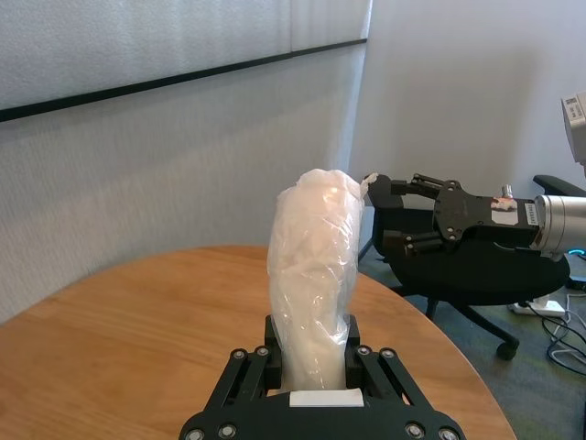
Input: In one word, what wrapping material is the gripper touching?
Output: Plastic
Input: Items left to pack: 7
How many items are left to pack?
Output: There are 7 items left to pack.
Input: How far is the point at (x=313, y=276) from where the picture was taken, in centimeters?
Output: Roughly 15.5 cm.
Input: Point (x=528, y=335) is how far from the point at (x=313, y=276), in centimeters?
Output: Roughly 160.3 cm.
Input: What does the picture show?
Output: A gripper holds a plastic-wrapped object over a round wooden table, with another robot gripper reaching in from the right and a black office chair behind.
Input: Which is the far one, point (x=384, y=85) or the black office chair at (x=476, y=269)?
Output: Point (x=384, y=85).
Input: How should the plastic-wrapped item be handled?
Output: Grip gently, avoid tearing the plastic.
